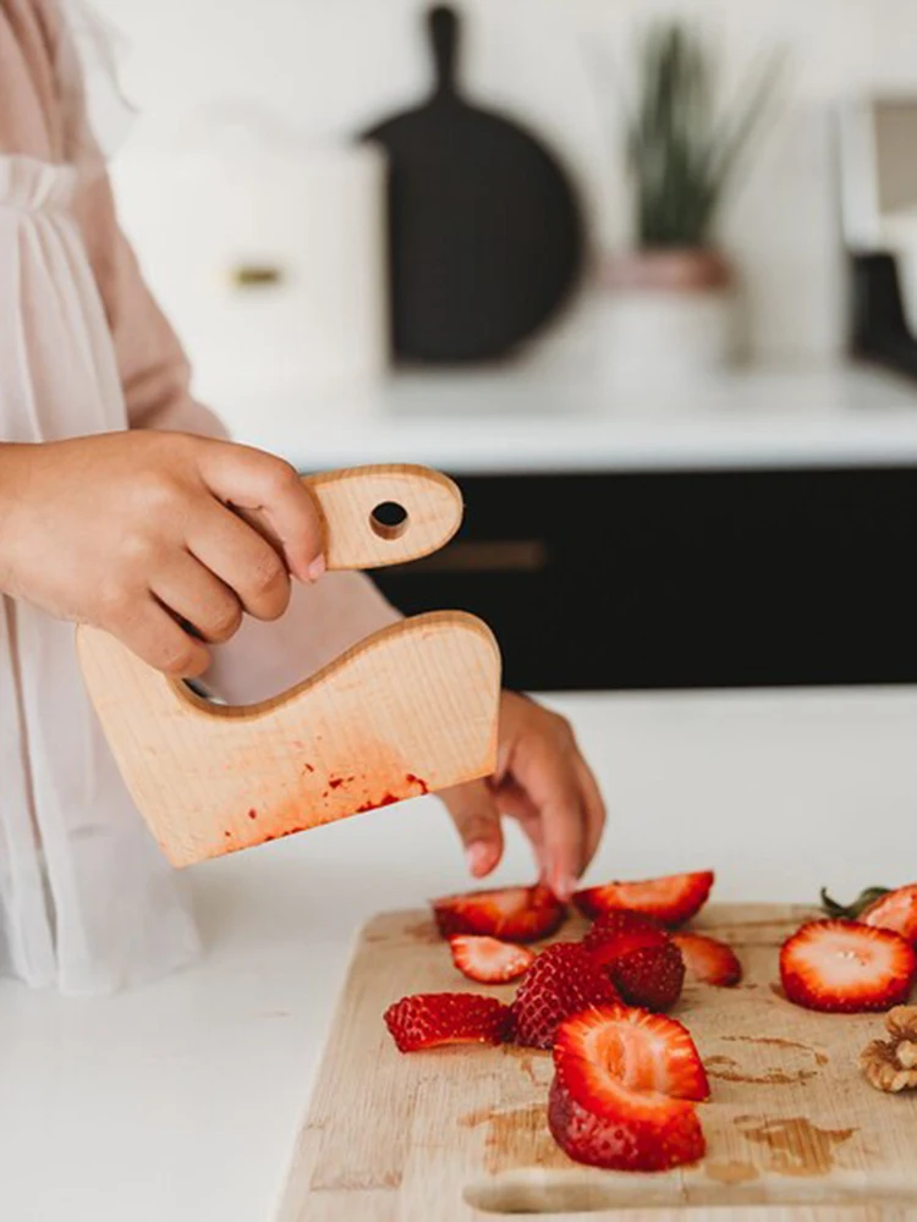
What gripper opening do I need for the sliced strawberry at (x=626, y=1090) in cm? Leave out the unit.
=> 3.9
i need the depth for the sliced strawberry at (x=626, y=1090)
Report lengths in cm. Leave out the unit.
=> 70.0
